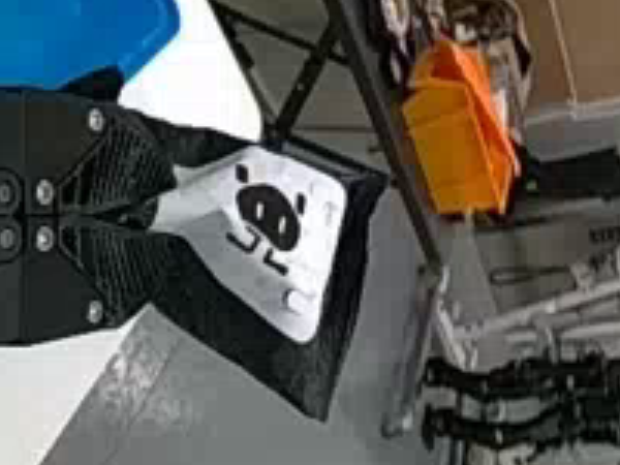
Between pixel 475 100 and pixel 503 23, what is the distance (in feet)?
6.187

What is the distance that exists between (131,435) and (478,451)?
2823mm

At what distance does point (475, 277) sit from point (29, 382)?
13.560 feet

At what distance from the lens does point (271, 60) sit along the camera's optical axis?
2361 mm

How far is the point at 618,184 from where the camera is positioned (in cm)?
479.4

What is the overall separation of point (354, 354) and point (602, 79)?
6.239 feet

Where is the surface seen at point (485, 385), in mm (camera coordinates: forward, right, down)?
(3057, 810, 709)

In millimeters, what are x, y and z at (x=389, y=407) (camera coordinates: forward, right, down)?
(2987, 355, 776)

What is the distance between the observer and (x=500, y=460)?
14.087ft

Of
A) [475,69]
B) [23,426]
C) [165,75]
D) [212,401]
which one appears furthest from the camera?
[212,401]

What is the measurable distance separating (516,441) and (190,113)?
284.9 centimetres

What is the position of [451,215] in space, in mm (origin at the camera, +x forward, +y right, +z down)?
(1620, 346, -42)

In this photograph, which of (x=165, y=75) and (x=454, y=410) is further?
(x=454, y=410)

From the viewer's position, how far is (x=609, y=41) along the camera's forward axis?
10.351ft

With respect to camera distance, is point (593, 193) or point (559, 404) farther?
point (593, 193)

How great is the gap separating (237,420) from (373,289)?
1.166m

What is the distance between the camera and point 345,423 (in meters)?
2.622

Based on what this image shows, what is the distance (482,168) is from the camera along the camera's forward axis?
4.620ft

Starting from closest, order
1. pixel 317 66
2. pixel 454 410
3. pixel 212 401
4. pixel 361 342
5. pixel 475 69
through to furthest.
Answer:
pixel 475 69, pixel 317 66, pixel 212 401, pixel 361 342, pixel 454 410

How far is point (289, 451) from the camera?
89.15 inches

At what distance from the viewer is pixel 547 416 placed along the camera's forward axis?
3059 mm

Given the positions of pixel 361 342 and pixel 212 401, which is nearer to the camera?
pixel 212 401

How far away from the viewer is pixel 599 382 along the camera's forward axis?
2827mm
